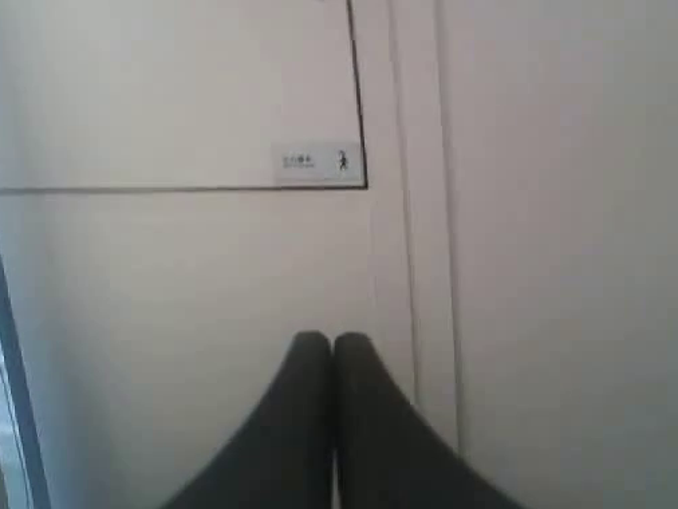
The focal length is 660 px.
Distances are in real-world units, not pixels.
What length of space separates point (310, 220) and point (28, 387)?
687 mm

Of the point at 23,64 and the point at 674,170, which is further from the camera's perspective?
the point at 23,64

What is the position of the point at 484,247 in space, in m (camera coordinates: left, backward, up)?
(-0.189, -0.867, 0.010)

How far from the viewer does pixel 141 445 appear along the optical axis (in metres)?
1.20

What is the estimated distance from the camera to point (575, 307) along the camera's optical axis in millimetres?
848

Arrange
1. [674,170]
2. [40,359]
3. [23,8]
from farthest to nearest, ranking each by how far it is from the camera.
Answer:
[40,359], [23,8], [674,170]

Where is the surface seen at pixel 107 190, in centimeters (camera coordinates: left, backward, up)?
(37.2, -105.3, 10.3)

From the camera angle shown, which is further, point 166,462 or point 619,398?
point 166,462

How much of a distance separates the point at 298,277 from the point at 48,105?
491mm

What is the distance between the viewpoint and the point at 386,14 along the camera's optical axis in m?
0.82

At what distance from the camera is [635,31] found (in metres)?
0.74

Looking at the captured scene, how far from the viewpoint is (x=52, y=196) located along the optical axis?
1.09 m

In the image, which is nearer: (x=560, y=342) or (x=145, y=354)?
(x=560, y=342)

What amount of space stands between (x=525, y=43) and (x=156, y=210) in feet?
1.98

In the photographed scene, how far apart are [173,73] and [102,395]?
1.970 ft

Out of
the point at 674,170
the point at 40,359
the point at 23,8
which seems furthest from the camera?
the point at 40,359

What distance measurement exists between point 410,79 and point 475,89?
0.272 ft

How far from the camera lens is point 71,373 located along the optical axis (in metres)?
1.21

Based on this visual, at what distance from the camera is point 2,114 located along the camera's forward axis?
107.4cm

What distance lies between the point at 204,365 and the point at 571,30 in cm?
74.2

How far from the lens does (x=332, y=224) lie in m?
0.95

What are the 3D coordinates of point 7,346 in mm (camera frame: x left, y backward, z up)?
(610, -1227, -168)

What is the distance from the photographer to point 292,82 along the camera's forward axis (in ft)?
2.97
